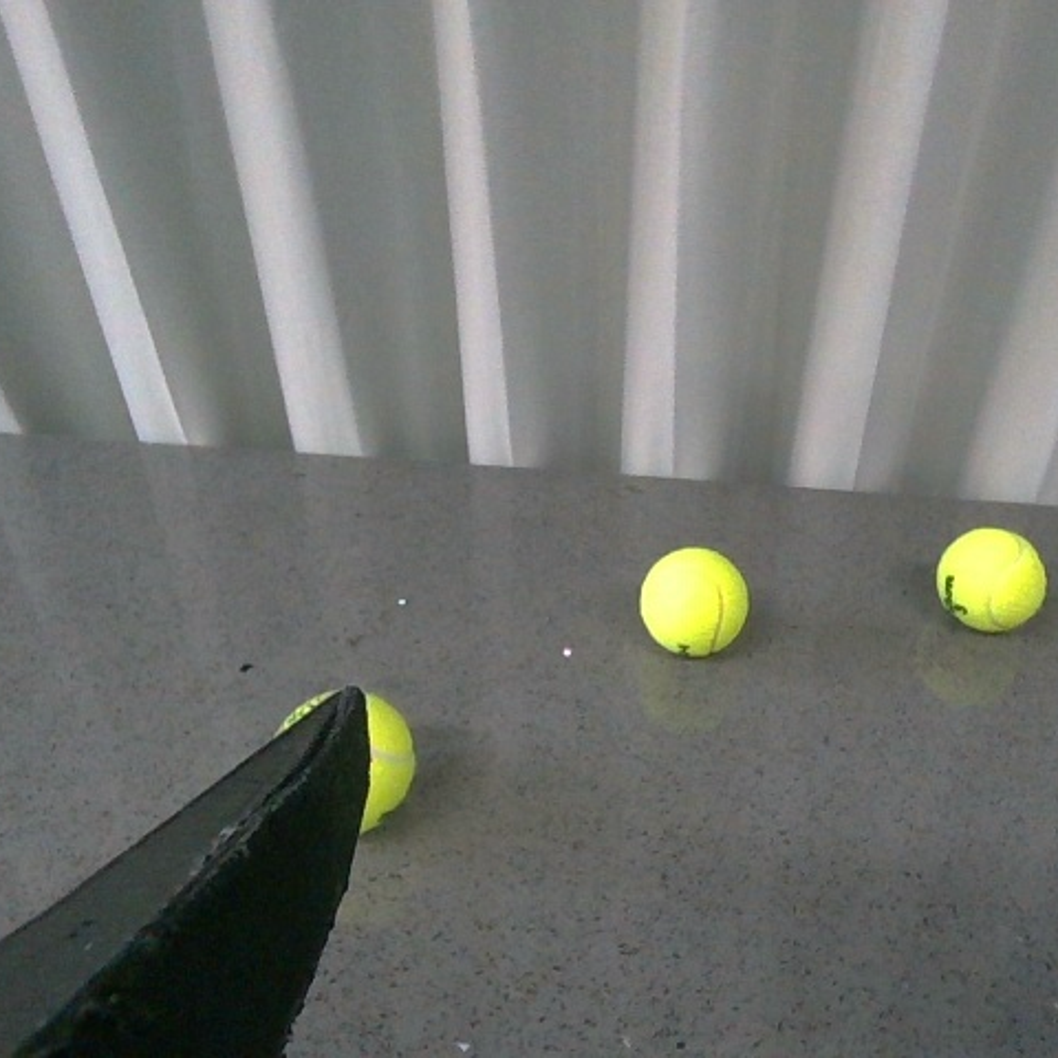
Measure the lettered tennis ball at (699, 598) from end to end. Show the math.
Physical size ≈ 6.5 cm
Edges: (646, 626), (741, 578)
Size in the image = √((741 - 646)² + (626 - 578)²) = 106 px
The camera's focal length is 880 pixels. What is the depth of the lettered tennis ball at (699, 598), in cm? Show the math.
Depth = focal length × physical size / size in the image = 880 × 6.5 / 106 = 54.0 cm
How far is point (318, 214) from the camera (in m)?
0.671
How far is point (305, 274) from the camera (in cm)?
69.2
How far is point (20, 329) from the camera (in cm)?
75.6
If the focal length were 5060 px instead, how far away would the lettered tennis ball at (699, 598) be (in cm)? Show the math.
Depth = focal length × physical size / size in the image = 5060 × 6.5 / 106 = 310.3 cm
